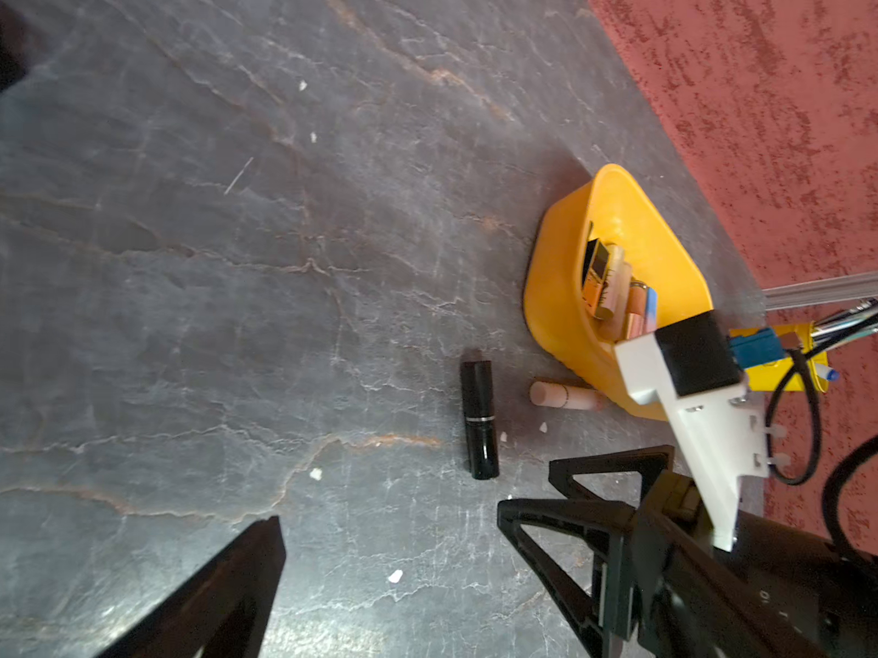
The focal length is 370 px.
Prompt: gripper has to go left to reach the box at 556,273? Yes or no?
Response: No

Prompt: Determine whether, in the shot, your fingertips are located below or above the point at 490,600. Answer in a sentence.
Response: The fingertips appear above the point at 490,600 in the shot.

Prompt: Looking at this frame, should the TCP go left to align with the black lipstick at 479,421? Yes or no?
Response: No

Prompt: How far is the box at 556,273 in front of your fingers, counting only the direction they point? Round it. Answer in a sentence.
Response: The box at 556,273 lies ahead of the gripper tips, along the gripper axis, by 20 centimetres.

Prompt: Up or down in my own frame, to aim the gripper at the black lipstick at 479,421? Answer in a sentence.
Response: In the tool frame, pointing straight at the black lipstick at 479,421 requires the gripper to move down.

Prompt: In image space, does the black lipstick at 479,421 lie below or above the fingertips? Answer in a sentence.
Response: The black lipstick at 479,421 appears above the fingertips in the photo.

